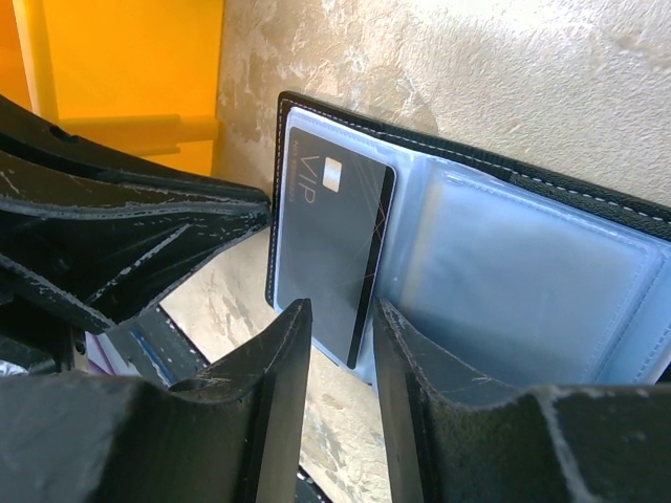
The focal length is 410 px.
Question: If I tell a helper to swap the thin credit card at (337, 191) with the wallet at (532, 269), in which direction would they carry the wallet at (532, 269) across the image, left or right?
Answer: left

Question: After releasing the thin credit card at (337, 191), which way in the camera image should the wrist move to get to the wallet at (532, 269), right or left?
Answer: right

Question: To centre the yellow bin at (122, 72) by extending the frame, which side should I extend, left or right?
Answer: left

